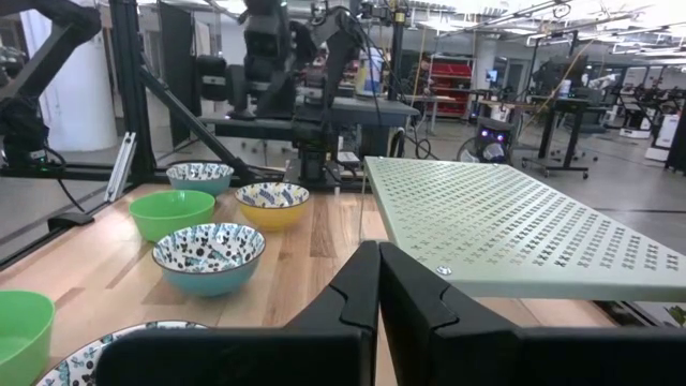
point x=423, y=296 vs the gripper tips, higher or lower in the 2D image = lower
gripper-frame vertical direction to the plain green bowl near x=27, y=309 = down
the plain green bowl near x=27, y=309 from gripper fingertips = 36.1 cm
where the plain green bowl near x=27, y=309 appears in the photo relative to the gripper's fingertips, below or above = below
